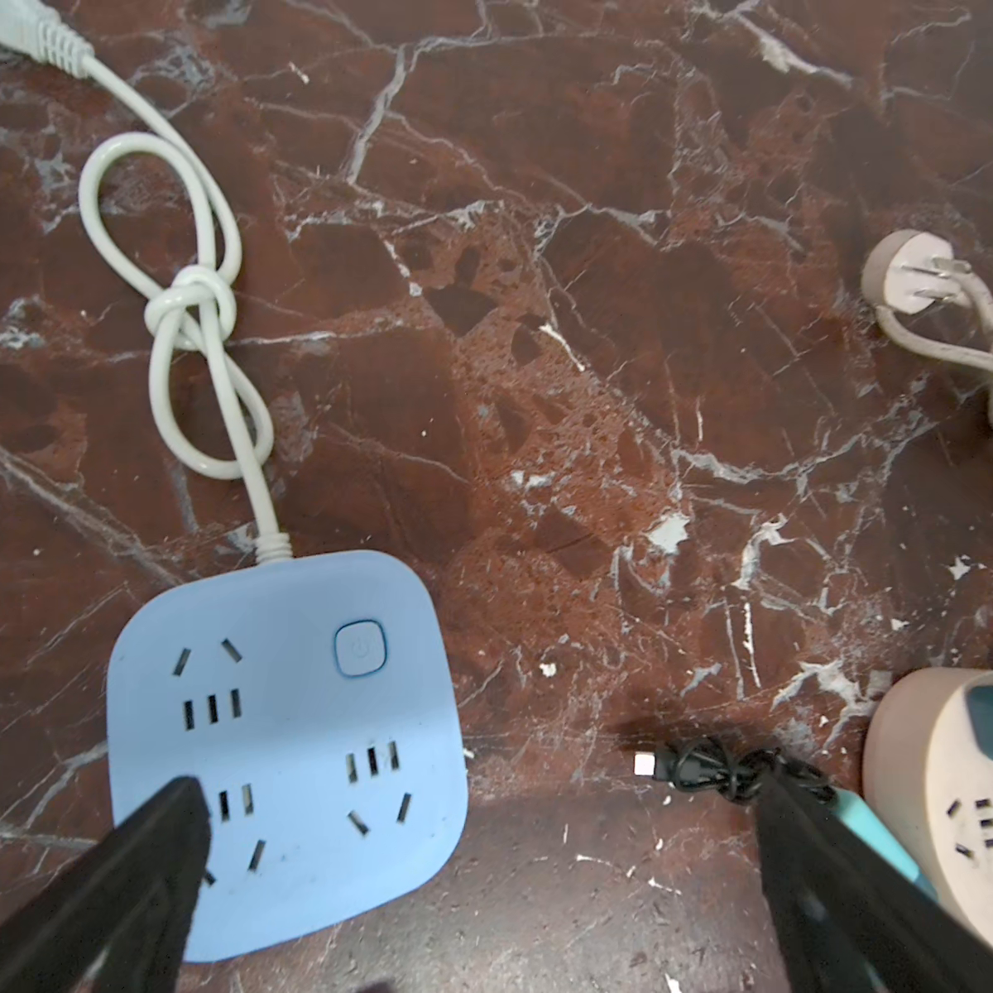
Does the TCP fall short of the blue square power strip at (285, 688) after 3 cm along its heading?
Yes.
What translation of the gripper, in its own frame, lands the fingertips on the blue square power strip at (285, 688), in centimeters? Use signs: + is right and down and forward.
(-6, 4, 6)
